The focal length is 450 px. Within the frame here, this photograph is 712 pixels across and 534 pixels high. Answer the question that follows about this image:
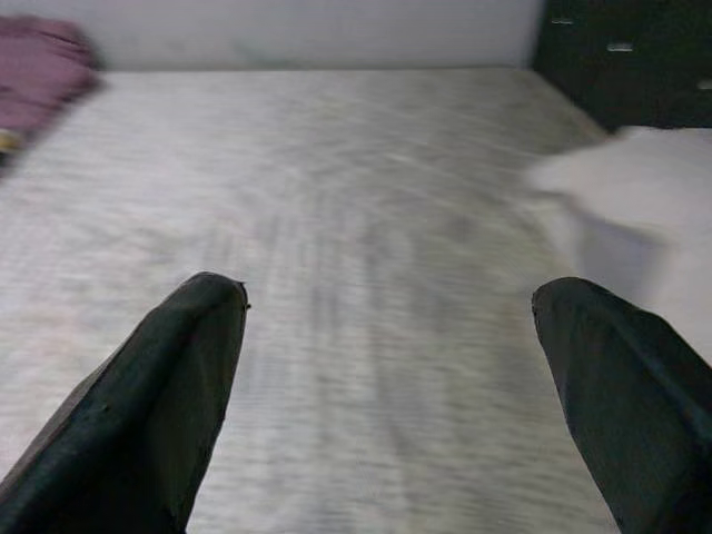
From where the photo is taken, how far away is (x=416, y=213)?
2.431 ft

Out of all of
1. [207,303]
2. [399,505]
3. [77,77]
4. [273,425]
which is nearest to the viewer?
[207,303]

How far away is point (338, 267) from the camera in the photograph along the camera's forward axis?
631mm

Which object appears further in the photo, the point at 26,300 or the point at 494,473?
the point at 26,300

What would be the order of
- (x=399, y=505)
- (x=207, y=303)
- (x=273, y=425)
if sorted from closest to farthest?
1. (x=207, y=303)
2. (x=399, y=505)
3. (x=273, y=425)

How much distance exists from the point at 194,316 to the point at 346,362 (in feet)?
1.45

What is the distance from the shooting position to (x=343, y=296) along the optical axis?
1.930 ft

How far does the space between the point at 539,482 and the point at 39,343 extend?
1.837 ft

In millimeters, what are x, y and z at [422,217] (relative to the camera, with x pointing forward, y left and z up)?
(730, -107, 74)

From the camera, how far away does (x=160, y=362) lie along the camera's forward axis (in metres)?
0.07

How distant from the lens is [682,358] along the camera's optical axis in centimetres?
6.8

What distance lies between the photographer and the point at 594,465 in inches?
3.24

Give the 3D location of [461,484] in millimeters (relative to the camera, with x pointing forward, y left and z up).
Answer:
(405, -94, -198)

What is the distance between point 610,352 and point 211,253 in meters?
0.63

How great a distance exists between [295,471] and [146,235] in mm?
450

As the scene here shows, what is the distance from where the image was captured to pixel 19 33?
1146 millimetres

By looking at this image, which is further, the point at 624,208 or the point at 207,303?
the point at 624,208

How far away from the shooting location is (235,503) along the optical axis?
390mm

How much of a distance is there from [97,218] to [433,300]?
0.55 m

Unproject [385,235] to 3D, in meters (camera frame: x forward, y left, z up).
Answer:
(0.693, -0.045, 0.043)

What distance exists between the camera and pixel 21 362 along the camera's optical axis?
507 mm

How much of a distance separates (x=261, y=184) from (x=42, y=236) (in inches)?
13.68
